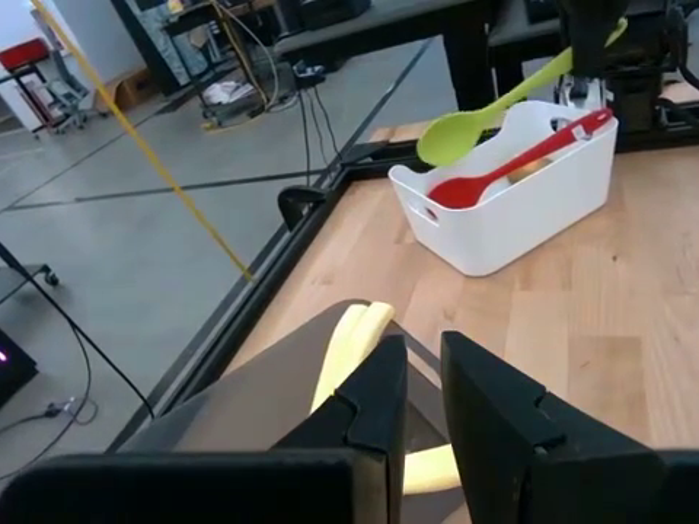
> What's the straight-line gap from fingertip to the red spoon at (516,157)? [metres] Leave out the unit.
0.427
> What translation of the gripper, in its own frame, lands the fingertips on the pale yellow utensil at (347,350)? [metres] Leave out the unit. Count right and up and forward as positive.
-0.028, -0.098, +0.170
